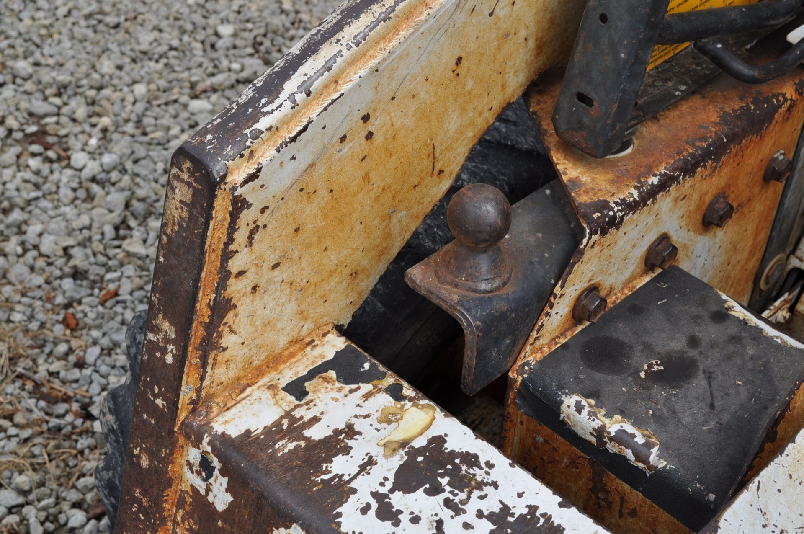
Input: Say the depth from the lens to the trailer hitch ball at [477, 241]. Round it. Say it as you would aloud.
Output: one hundred three centimetres
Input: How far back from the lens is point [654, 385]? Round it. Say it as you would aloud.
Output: one hundred eight centimetres
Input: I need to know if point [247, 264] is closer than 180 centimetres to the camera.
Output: yep
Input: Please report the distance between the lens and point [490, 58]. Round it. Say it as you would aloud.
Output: one hundred eleven centimetres
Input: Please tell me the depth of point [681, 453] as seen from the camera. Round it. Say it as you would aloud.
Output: one hundred three centimetres
